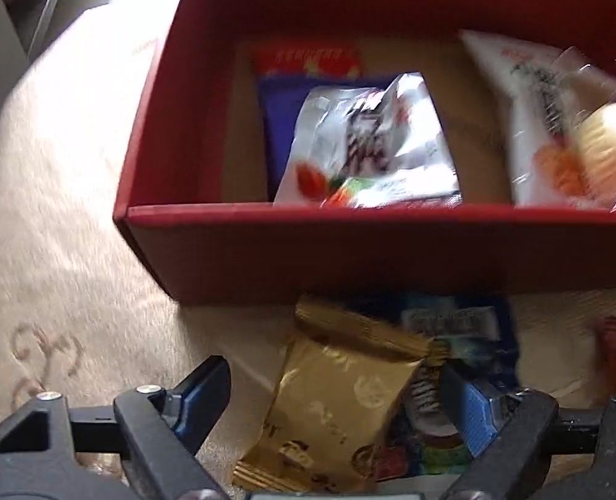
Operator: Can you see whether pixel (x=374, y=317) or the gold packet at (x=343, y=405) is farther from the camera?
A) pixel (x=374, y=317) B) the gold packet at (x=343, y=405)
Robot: A
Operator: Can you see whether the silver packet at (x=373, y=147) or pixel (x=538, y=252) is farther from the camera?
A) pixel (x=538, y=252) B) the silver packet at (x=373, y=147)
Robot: B
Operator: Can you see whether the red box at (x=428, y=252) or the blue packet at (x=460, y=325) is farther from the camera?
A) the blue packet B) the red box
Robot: A
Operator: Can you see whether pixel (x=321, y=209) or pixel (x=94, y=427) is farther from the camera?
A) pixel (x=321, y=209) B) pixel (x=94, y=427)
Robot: A
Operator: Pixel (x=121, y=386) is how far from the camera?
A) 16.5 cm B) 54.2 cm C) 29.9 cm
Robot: A
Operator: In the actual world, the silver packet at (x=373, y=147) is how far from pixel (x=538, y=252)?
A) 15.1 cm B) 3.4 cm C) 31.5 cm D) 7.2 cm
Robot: D
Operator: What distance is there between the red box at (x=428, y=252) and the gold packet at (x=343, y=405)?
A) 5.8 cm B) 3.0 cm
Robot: A
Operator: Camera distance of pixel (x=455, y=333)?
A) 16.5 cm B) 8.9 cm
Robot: A
